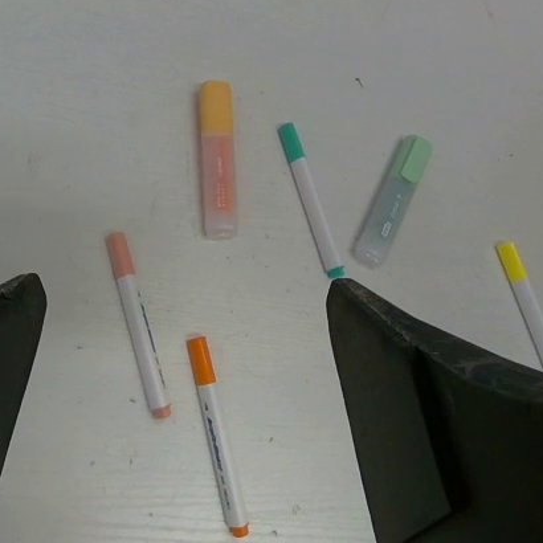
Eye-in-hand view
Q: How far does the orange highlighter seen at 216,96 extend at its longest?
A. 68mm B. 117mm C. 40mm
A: B
